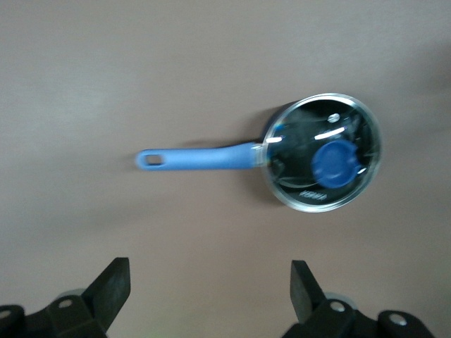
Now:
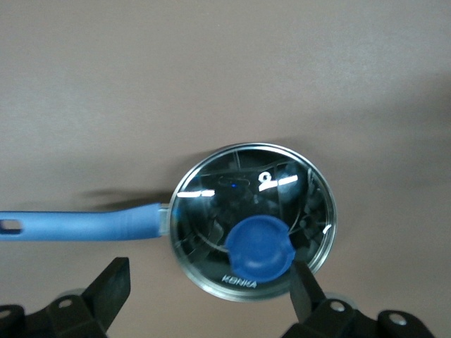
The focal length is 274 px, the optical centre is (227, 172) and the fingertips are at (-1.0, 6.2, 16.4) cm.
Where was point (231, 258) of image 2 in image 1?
[316, 172]
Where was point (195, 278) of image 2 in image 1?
[283, 195]
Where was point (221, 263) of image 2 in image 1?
[298, 185]
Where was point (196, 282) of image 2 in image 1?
[283, 199]
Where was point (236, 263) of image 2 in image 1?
[320, 174]
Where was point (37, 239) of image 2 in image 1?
[174, 168]
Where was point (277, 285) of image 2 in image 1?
[345, 196]
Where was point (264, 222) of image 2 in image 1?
[338, 145]
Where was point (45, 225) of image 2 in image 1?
[180, 158]
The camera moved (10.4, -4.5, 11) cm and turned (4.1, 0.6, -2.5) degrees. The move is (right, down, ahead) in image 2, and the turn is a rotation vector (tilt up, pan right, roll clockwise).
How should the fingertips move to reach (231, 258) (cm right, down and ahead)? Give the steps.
Match in image 1: (316, 172)
Lens distortion: small
Without the rotation = (316, 172) rotated by (-4.1, -0.6, 2.5) degrees = (313, 195)
Shift in x = 313 − 231 = 82 px
Pixels from centre = 313 − 227 = 86 px
Depth = (focal length × move right − pixels from centre × move ahead) ÷ shift = (274 × 10.4 − 86 × 11) ÷ 82 = (2849.6 − 946) ÷ 82 = 1903.6 ÷ 82 = 23.2 cm
Right of the camera = (x − centre x) × depth ÷ focal length = (231 − 227) × 23.2 ÷ 274 = 0.3 cm
Down from the camera = (y − centre y) × depth ÷ focal length = (258 − 172) × 23.2 ÷ 274 = 7.3 cm
From the fingertips = (right, down, depth) − fingertips = (0.3, 7.3, 23.2) − (-1.0, 6.2, 16.4) = (1.3, 1.1, 6.8) cm
Is that point where the fingertips would close? no
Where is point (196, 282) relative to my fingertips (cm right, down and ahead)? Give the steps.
Match in image 1: (283, 199)
Lens distortion: small
Without the rotation = (283, 199) rotated by (-4.1, -0.6, 2.5) degrees = (279, 221)
Shift in x = 279 − 196 = 83 px
Pixels from centre = 279 − 227 = 52 px
Depth = (focal length × move right − pixels from centre × move ahead) ÷ shift = (274 × 10.4 − 52 × 11) ÷ 83 = (2849.6 − 572) ÷ 83 = 2277.6 ÷ 83 = 27.4 cm
Right of the camera ≈ -3.2 cm
Down from the camera ≈ 11.2 cm
From the fingertips = (right, down, depth) − fingertips = (-3.2, 11.2, 27.4) − (-1.0, 6.2, 16.4) = (-2.2, 5.0, 11.0) cm
Is that point where the fingertips would close? no
